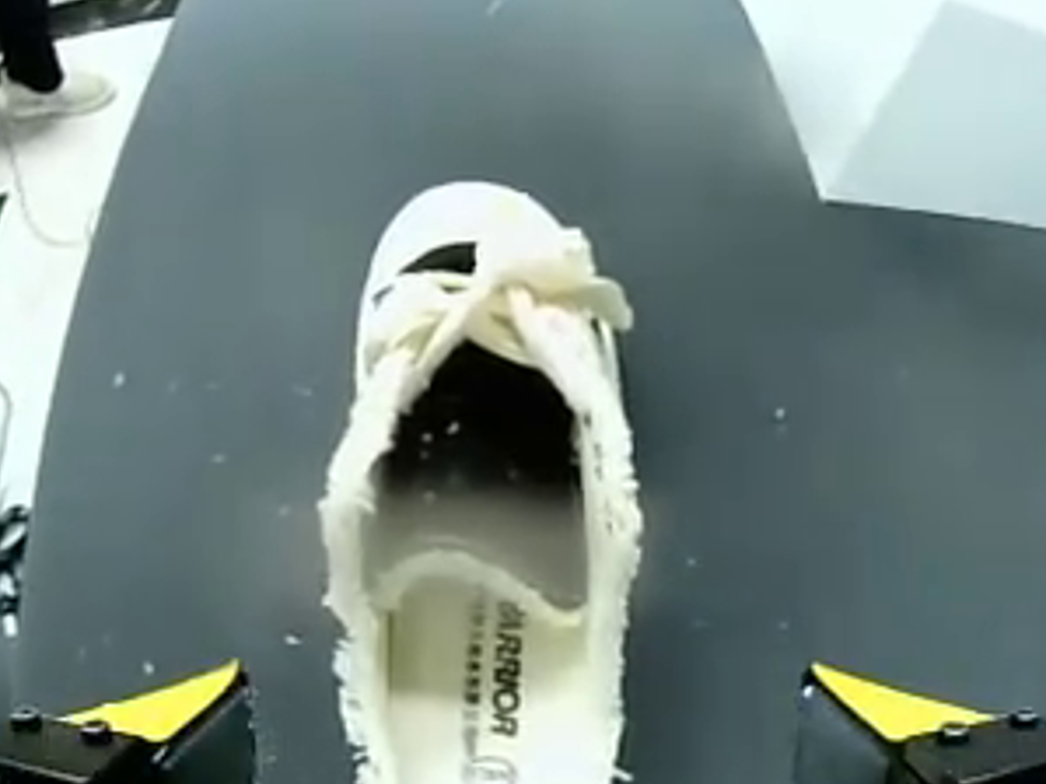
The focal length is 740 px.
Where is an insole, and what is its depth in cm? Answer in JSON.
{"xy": [495, 705], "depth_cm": 22.2}
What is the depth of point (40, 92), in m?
1.225
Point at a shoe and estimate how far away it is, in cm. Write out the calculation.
Position in the image: (477, 519)
Edges: (327, 549), (638, 549)
Size in the image = 638 − 327 = 311 px
True size ≈ 8.1 cm
Depth = focal length × true size ÷ size in the image = 740 × 8.1 ÷ 311 = 19.3 cm
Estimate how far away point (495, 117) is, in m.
0.357
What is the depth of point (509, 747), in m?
0.217
